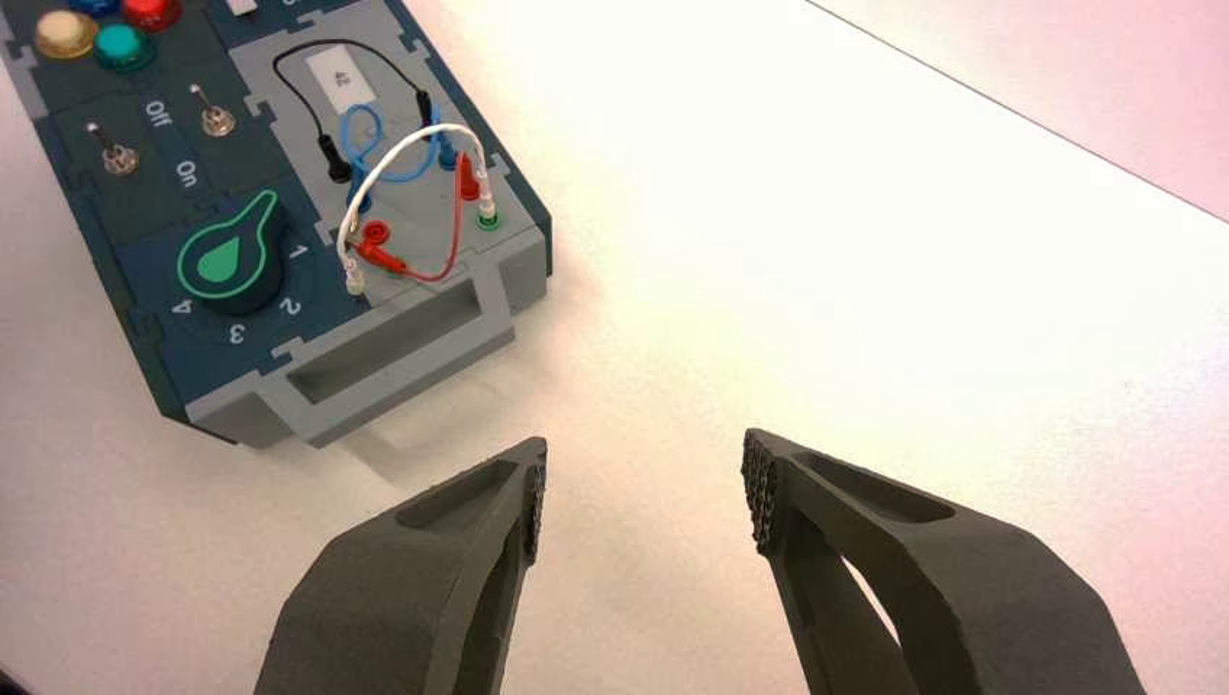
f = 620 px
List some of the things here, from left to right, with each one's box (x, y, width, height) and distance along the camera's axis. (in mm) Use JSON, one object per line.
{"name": "gray control panel box", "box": [0, 0, 551, 447], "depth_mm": 342}
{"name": "black cable", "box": [271, 39, 161, 143], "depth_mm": 344}
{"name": "white cable", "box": [336, 123, 160, 172], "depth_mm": 298}

